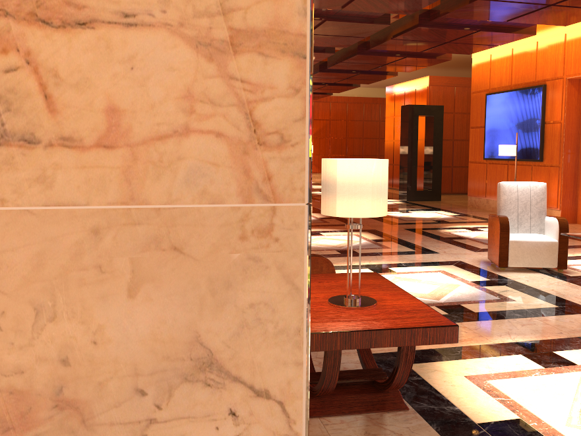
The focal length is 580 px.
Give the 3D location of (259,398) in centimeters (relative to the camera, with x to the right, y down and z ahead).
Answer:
(-7, 40, 133)

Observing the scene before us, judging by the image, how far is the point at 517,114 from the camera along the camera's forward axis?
11.7 metres

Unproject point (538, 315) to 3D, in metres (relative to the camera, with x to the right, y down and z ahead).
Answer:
(2.00, 0.79, 4.70)

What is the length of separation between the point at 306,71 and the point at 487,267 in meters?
5.86

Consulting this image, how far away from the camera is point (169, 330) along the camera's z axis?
1263 millimetres

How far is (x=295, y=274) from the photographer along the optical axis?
131cm

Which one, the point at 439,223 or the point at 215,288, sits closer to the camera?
the point at 215,288

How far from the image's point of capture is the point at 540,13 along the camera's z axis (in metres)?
8.16

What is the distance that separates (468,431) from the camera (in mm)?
2767

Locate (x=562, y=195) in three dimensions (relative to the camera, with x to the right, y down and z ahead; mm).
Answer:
(4970, -410, 10579)

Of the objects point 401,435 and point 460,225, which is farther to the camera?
point 460,225

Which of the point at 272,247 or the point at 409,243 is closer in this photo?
the point at 272,247

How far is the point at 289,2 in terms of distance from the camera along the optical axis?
4.07ft

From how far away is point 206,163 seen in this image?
124 cm

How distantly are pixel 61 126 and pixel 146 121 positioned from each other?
0.54ft

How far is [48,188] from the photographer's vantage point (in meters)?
1.17

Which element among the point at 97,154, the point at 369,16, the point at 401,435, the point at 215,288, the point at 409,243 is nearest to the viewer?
the point at 97,154

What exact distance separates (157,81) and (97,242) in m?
0.35

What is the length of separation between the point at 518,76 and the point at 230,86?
38.5 ft

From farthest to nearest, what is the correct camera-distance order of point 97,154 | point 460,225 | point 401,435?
point 460,225 > point 401,435 > point 97,154

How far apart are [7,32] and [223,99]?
1.41 feet

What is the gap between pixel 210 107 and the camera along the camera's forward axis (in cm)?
123

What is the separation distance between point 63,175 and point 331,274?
265cm
